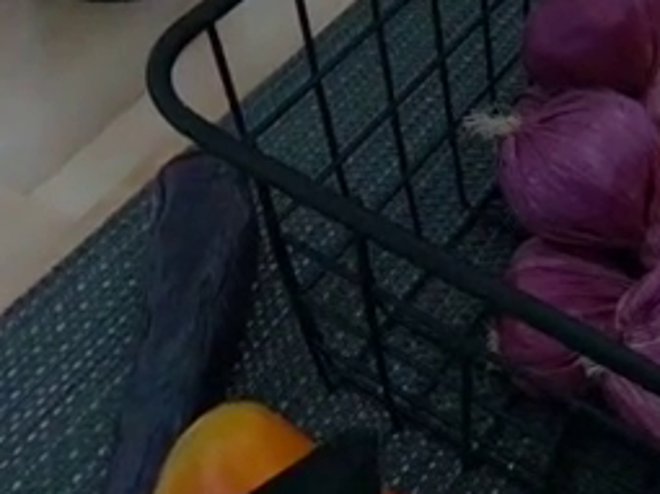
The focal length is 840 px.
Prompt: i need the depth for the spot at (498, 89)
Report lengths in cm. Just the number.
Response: 35

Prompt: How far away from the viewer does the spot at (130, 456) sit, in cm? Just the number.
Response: 23

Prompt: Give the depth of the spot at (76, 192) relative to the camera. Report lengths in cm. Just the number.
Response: 33

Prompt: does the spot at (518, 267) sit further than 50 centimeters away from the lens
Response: no

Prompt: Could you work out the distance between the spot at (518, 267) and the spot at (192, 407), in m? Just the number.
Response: 0.10

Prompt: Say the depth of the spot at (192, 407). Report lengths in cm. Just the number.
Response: 24

